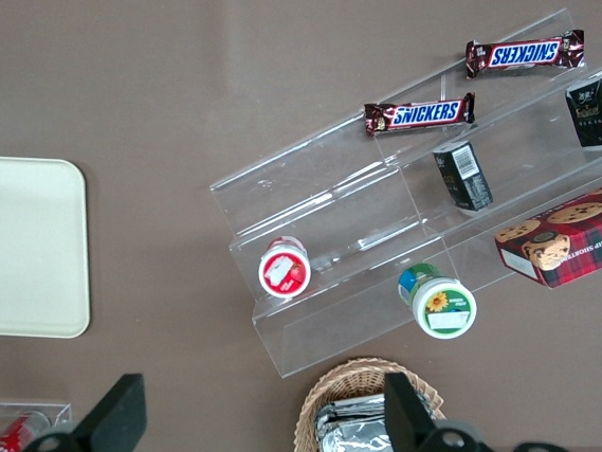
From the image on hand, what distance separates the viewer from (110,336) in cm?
59.9

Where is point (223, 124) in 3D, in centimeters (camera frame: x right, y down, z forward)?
(-10.1, -13.3, 54.9)

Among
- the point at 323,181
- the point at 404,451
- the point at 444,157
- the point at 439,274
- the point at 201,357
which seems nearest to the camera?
the point at 404,451

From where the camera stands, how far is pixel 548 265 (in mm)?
360

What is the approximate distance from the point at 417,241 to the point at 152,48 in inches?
16.33

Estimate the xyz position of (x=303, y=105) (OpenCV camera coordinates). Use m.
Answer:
(0.003, -0.156, 0.543)

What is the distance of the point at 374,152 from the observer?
0.550 metres

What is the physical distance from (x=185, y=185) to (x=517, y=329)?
0.497 metres

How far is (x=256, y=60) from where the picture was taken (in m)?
0.537

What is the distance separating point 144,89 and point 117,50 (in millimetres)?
57

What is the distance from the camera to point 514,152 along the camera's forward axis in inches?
21.62

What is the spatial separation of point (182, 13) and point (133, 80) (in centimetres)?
10.4

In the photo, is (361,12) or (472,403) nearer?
(361,12)

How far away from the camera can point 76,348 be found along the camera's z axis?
603mm

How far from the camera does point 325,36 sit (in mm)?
531

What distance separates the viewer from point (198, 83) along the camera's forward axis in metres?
0.542

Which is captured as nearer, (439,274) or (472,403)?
(439,274)

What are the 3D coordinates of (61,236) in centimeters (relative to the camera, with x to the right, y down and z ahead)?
(-33.0, 1.5, 57.7)

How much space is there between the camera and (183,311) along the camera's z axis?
591mm

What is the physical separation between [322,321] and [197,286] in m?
0.182

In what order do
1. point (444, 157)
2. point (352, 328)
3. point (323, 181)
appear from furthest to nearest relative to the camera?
point (323, 181) > point (352, 328) > point (444, 157)

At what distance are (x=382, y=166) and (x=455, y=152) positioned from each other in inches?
4.89

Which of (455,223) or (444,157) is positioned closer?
(444,157)
